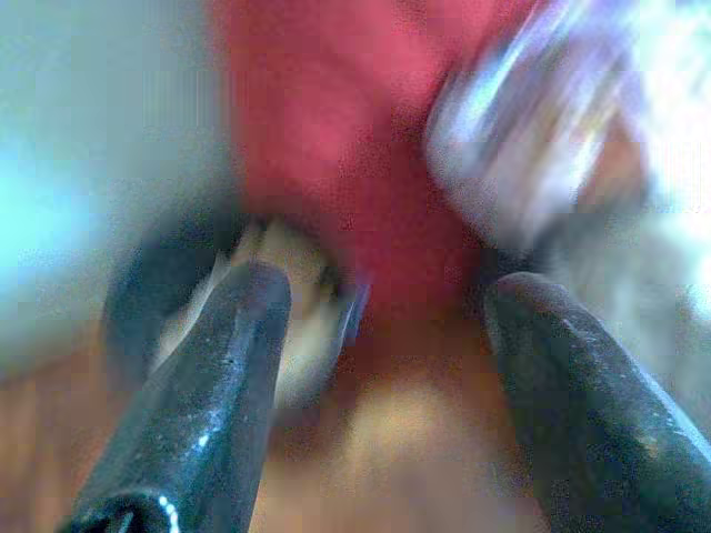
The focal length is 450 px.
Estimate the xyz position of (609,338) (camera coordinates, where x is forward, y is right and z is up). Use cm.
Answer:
(7.1, 3.9, -1.1)

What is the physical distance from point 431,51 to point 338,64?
0.099m

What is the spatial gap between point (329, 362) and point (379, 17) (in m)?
0.326

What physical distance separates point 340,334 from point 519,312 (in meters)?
0.385

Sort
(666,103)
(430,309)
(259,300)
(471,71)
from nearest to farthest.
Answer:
1. (259,300)
2. (666,103)
3. (471,71)
4. (430,309)

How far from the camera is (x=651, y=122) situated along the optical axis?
1.294ft

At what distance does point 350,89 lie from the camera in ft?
1.463

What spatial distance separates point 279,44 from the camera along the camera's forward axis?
391 mm

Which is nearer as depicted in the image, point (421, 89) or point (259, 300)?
point (259, 300)

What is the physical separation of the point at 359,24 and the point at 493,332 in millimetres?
359

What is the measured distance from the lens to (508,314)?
9.2 cm

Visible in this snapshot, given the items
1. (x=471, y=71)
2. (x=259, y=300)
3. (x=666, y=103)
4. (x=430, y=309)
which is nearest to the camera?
(x=259, y=300)

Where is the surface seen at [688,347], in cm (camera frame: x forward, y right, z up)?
(42.3, 31.1, -7.7)

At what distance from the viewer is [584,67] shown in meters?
0.421

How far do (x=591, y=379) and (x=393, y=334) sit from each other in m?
0.732

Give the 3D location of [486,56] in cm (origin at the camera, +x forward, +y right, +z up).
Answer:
(45.0, 12.6, 21.3)

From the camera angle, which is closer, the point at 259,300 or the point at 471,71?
the point at 259,300

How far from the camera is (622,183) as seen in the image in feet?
1.340

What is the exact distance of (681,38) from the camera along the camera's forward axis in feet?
1.314

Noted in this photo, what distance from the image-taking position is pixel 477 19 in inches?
17.43

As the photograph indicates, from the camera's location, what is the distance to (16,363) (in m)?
0.804

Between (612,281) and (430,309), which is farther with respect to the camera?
(430,309)

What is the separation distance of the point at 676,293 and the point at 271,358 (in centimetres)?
45.8
